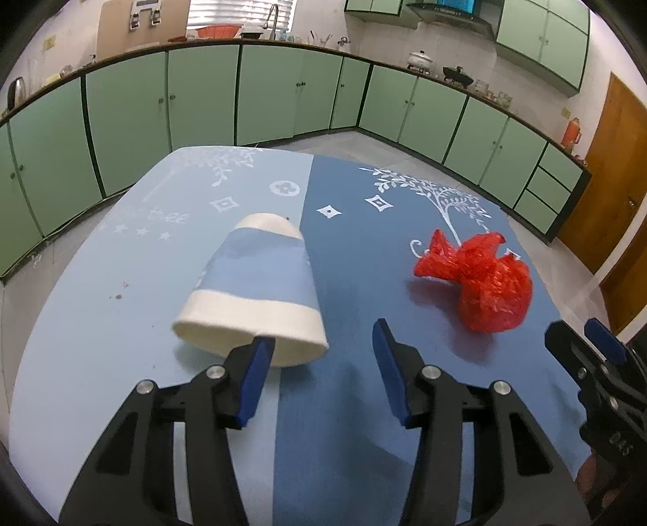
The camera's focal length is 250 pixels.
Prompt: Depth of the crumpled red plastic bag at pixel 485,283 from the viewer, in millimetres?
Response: ~142 millimetres

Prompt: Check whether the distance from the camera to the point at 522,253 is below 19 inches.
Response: Yes

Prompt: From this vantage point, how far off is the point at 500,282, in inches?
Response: ~5.3 inches

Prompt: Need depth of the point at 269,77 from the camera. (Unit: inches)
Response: ~46.9 inches

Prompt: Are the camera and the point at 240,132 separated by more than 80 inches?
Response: No

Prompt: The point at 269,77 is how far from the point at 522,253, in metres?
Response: ~1.609 metres

